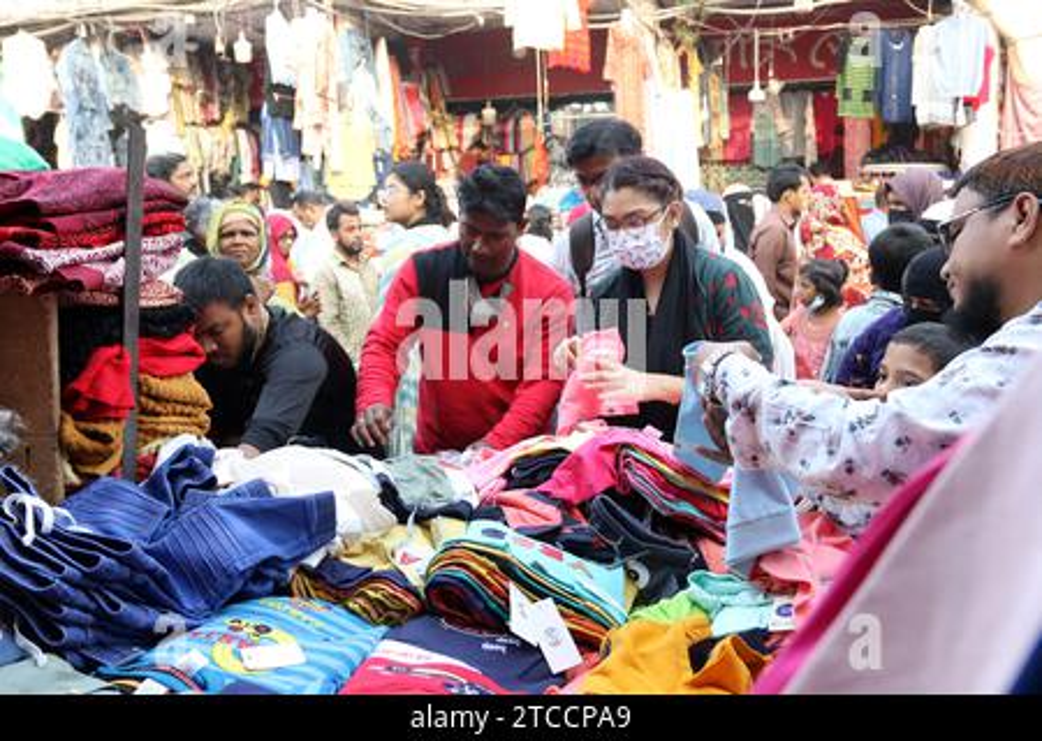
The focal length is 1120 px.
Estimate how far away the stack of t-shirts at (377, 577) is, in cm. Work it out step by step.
Endpoints: (290, 591), (467, 525)
True size ≈ 33.3 cm
Size in the image = √((467 - 290)² + (591 - 525)²) = 189 px
Depth = focal length · true size / size in the image = 1120 · 33.3 / 189 = 197.3 cm
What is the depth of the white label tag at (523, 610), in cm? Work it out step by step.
Endpoints: (510, 582), (536, 646)
True size ≈ 11.3 cm
Size in the image = √((536 - 510)² + (646 - 582)²) = 69 px
Depth = focal length · true size / size in the image = 1120 · 11.3 / 69 = 183.4 cm
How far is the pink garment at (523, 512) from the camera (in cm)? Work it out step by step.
Endpoints: (483, 501), (562, 520)
True size ≈ 16.0 cm
Size in the image = √((562 - 483)² + (520 - 501)²) = 81 px
Depth = focal length · true size / size in the image = 1120 · 16.0 / 81 = 221.2 cm
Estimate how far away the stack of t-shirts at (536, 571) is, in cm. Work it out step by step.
Endpoints: (432, 558), (624, 622)
True size ≈ 34.2 cm
Size in the image = √((624 - 432)² + (622 - 558)²) = 202 px
Depth = focal length · true size / size in the image = 1120 · 34.2 / 202 = 189.6 cm
